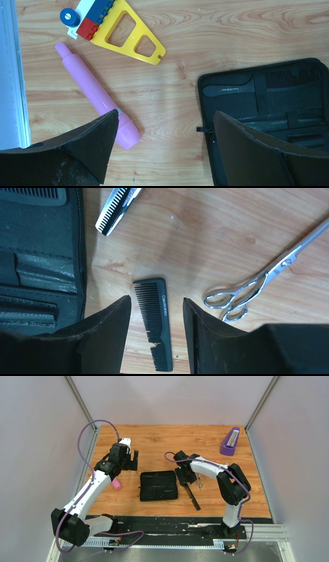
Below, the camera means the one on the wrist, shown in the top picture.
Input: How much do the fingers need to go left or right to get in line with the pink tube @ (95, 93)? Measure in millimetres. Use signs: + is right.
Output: -128
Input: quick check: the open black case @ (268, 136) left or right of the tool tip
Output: right
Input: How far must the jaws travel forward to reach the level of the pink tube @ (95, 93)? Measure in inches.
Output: 4.3
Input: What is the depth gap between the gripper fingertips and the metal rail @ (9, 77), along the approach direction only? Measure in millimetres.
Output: 184
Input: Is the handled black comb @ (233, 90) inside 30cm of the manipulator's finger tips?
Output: yes
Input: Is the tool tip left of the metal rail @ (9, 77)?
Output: no
